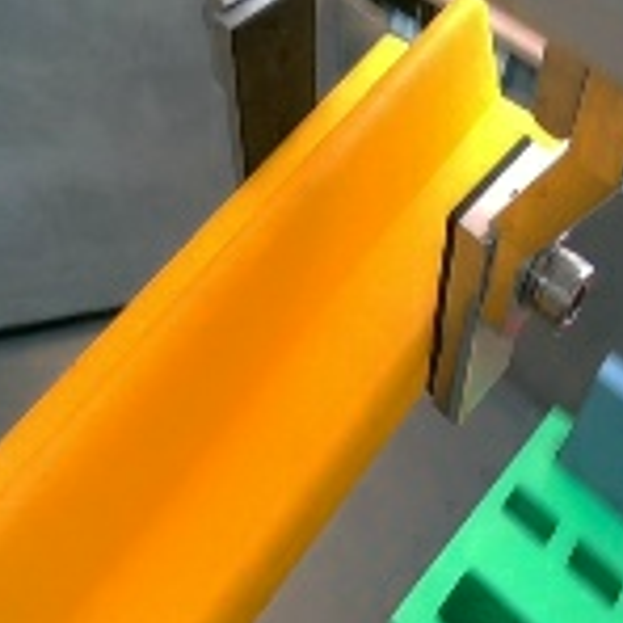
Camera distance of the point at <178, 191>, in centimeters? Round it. ~49 cm
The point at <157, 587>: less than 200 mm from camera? Yes
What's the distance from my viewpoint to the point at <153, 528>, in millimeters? ~109 mm
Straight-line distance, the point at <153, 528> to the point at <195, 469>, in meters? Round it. ~0.01 m
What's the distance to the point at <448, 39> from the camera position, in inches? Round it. ~5 in
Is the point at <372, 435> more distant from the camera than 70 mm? Yes
